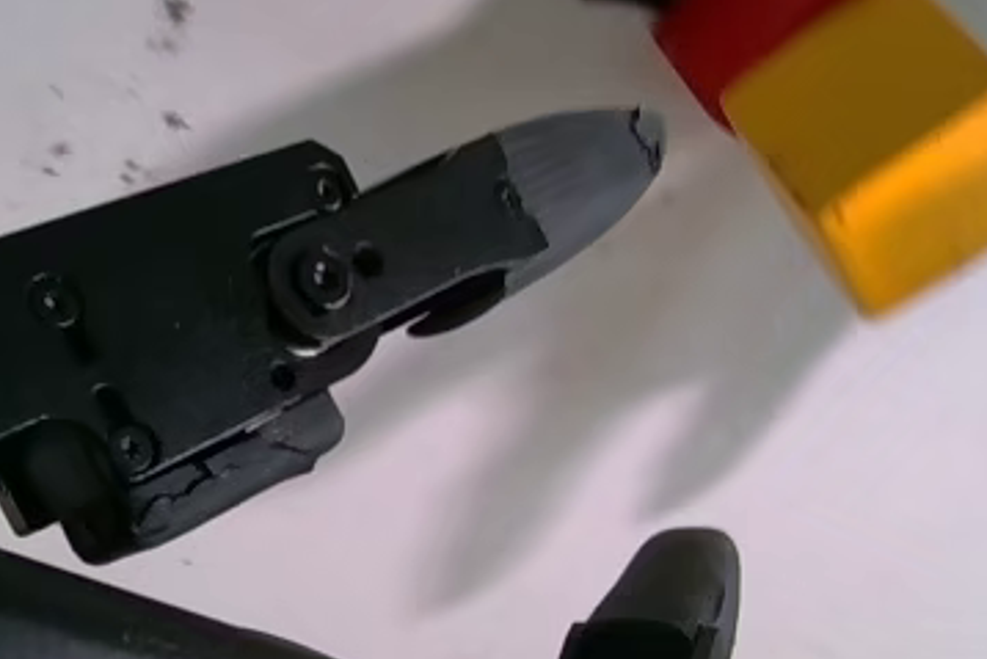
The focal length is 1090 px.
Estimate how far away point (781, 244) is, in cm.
37.1
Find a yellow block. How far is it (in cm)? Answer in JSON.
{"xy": [886, 125], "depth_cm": 22.6}
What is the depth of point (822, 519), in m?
0.515
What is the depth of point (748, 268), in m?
0.377
